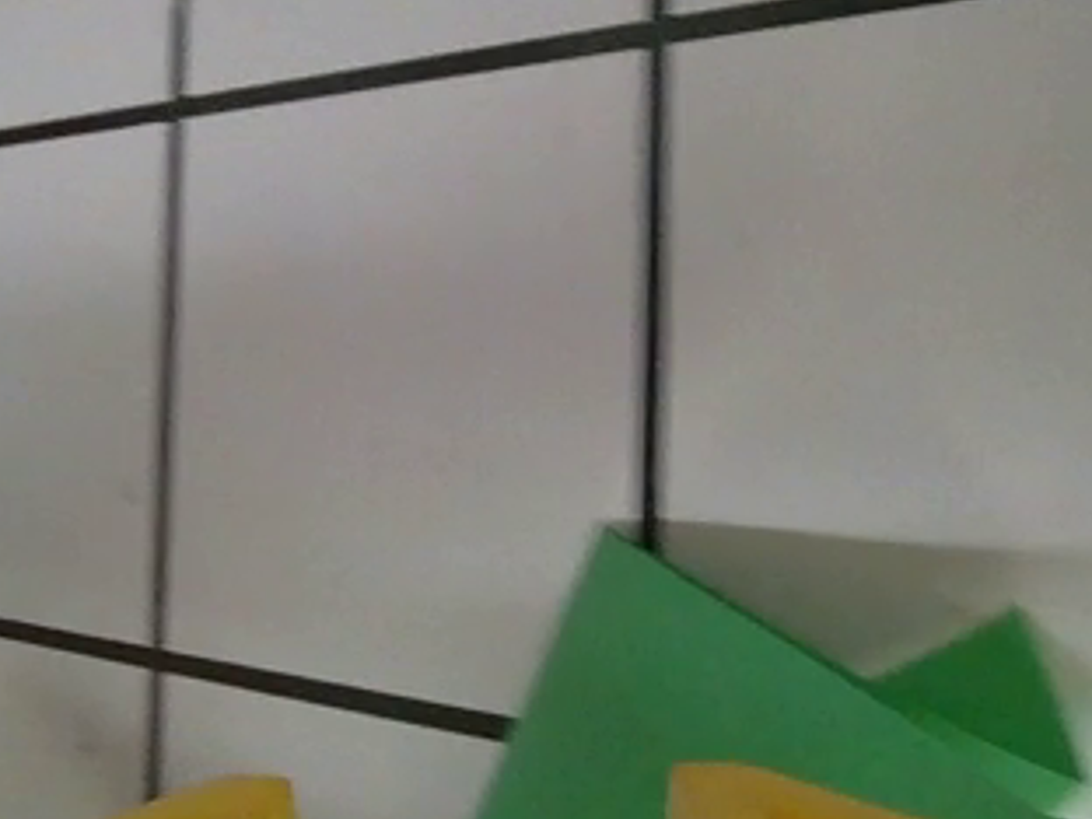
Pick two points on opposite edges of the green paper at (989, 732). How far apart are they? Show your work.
Actual size: about 1.8 cm
Edges: (946, 646), (1019, 793)
Size in pixels = sqrt((1019 - 946)^2 + (793 - 646)^2) = 164 px
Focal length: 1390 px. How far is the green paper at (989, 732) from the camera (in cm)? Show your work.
Depth = focal length * actual size / size in pixels = 1390 * 1.8 / 164 = 15.3 cm
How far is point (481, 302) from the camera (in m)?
0.210
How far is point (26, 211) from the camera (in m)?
0.281
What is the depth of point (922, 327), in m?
0.169
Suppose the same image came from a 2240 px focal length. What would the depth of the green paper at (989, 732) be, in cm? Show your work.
Depth = focal length * actual size / size in pixels = 2240 * 1.8 / 164 = 24.6 cm
